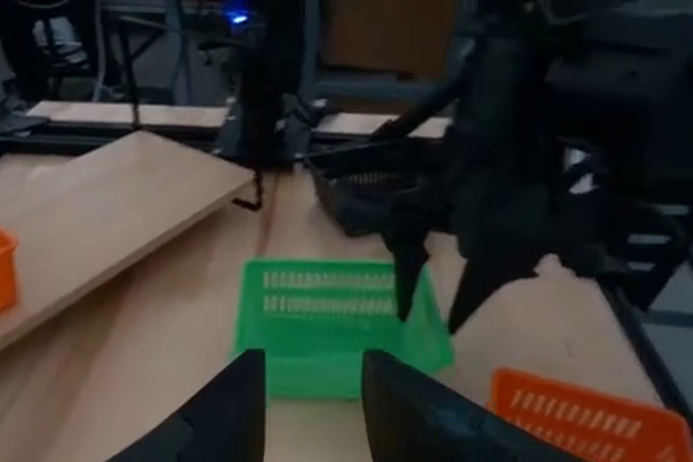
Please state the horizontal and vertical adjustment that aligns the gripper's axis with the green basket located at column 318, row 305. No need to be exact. Right: 0.03 meters; down: 0.11 meters.
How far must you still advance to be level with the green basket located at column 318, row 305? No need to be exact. 0.32 meters.
